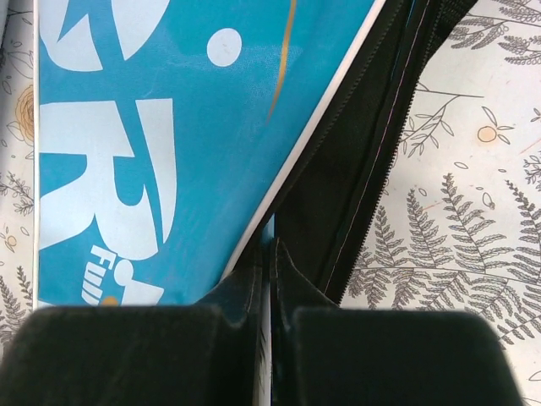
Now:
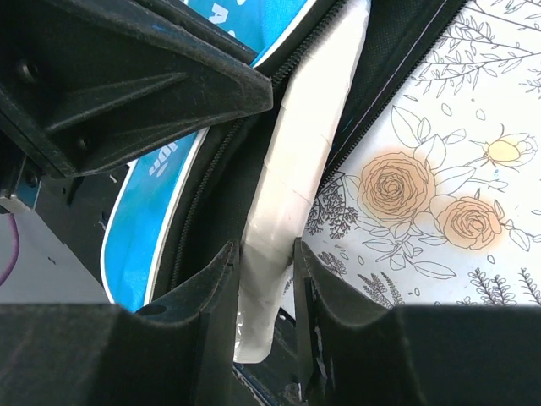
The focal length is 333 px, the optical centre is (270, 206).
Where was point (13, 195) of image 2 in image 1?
out of view
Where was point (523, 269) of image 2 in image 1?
out of view
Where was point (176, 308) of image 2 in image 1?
on the gripper
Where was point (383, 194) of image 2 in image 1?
out of view
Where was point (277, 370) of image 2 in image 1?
out of view
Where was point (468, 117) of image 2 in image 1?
out of view
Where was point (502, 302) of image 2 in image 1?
out of view
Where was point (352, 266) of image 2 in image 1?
out of view
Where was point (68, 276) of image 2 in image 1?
out of view
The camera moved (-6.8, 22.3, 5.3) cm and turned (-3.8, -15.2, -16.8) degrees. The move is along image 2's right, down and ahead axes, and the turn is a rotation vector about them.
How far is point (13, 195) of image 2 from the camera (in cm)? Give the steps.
Match in image 1: out of view, so can't triangulate
Depth by eye ≈ 10.2 cm
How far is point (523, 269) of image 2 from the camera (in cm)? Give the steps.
Match in image 1: out of view, so can't triangulate
Depth by eye ≈ 15.9 cm
